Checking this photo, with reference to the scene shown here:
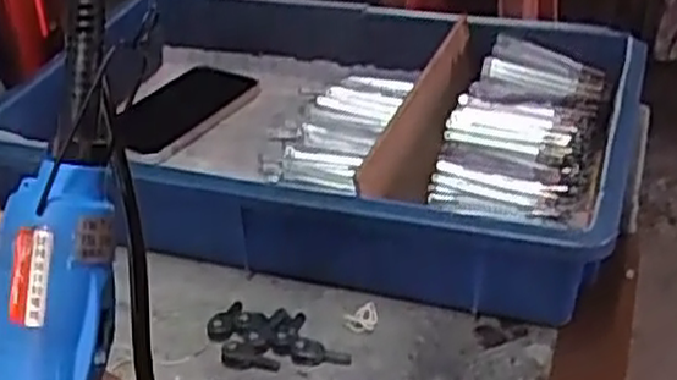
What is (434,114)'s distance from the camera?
63.1 centimetres

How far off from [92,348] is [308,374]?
9.46 inches

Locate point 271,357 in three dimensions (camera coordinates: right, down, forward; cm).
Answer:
(-3.8, 9.6, 52.8)

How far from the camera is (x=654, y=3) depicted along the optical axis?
1.69m

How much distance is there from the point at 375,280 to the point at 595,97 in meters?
0.22

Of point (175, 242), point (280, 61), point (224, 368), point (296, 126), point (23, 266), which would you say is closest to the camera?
point (23, 266)

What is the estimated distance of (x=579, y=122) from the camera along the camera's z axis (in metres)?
0.64

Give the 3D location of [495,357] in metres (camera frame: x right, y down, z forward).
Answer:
(0.088, 0.094, 0.522)

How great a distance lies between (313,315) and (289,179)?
12.8cm

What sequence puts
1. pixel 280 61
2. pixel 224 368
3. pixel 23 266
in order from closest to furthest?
pixel 23 266 < pixel 224 368 < pixel 280 61

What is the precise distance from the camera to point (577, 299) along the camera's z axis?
1.717 ft

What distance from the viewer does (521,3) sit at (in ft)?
5.00

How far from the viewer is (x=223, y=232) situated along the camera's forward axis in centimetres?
56.7

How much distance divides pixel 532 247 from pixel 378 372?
10.9 centimetres

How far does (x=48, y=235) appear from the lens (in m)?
0.28

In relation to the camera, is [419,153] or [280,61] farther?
[280,61]

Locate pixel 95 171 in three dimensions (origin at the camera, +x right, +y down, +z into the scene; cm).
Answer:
(-7.7, -0.6, 29.1)

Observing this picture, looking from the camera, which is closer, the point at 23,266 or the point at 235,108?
the point at 23,266

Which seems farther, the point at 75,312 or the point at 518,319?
the point at 518,319

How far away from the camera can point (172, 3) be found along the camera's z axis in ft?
2.42

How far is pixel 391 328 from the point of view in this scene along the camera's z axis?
543 millimetres

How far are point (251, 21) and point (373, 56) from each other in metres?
0.10

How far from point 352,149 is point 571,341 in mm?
206
